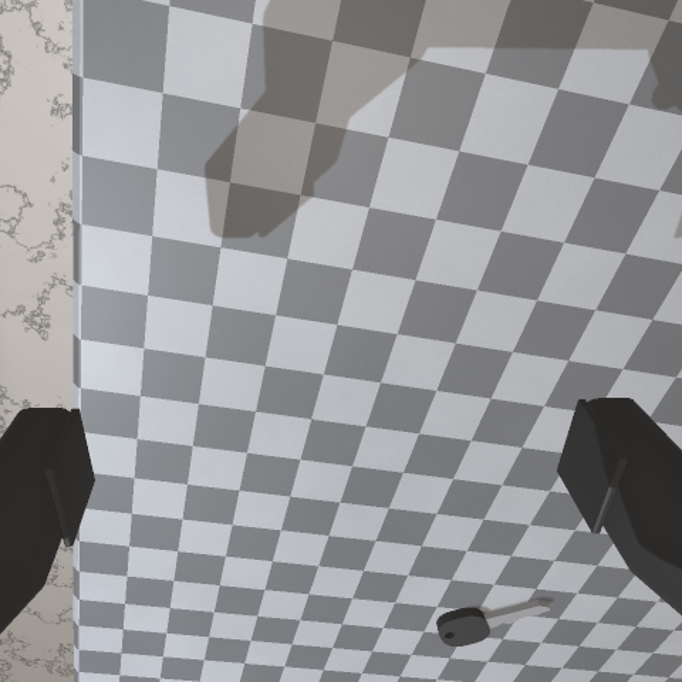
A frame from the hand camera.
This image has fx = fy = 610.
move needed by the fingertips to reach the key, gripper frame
Right 6.4 centimetres / down 13.2 centimetres / forward 5.0 centimetres.
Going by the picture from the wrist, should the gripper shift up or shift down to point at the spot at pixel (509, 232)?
Up.
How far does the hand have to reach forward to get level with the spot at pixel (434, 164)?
Around 4.8 centimetres.
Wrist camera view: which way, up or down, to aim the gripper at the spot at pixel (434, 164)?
Up.
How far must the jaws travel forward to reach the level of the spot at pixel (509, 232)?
Around 4.9 centimetres.
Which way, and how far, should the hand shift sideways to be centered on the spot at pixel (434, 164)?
Right 2.6 centimetres.
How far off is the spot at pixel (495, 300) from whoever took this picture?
Around 15.5 centimetres.
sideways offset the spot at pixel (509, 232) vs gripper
Right 4.6 centimetres.
